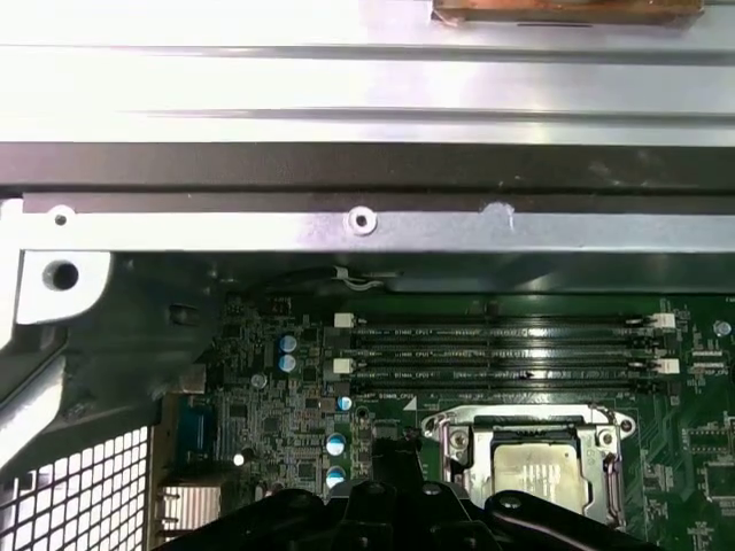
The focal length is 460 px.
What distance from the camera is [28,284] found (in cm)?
7.5

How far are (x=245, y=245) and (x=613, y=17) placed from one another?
29.2cm

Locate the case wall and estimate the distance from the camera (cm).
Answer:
(345,230), 7.6 cm

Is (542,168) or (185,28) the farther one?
(185,28)

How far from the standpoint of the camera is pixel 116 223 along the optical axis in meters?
0.076

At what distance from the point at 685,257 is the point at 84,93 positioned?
29.2 centimetres

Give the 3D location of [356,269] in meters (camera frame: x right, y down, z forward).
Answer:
(-0.004, -0.005, 0.186)

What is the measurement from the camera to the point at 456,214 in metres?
0.077

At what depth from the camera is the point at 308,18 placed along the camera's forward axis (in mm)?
263

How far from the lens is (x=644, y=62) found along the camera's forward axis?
260 millimetres

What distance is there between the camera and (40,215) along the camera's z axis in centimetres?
7.5

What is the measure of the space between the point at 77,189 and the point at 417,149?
0.189ft

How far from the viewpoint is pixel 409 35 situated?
0.862ft

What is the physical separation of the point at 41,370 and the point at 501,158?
0.093 metres

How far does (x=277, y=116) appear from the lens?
0.251m

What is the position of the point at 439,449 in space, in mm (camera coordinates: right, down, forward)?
(35, 80, 216)

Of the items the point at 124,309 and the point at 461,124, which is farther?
the point at 461,124

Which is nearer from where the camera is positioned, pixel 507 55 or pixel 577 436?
pixel 577 436
